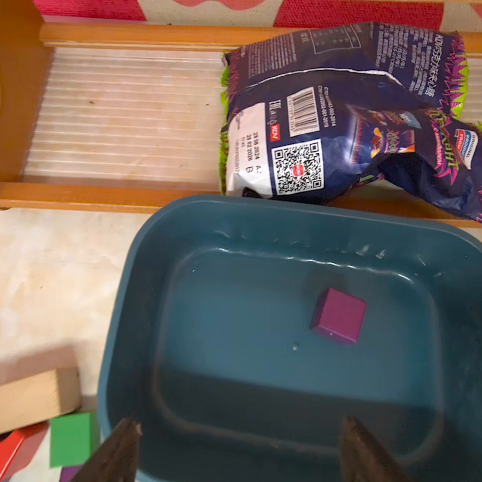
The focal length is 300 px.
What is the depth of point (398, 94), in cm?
22.0
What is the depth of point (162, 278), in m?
0.240
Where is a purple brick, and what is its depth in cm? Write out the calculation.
Pixel: (338, 318)
Edge pixels: (316, 307), (361, 325)
Size in pixels = sqrt((361 - 316)^2 + (325 - 307)^2) = 48 px
Physical size ≈ 3.3 cm
Depth = focal length * physical size / size in pixels = 300 * 3.3 / 48 = 20.6 cm
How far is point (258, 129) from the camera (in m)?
0.214
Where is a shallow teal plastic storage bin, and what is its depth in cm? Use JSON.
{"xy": [241, 390], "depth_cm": 23.2}
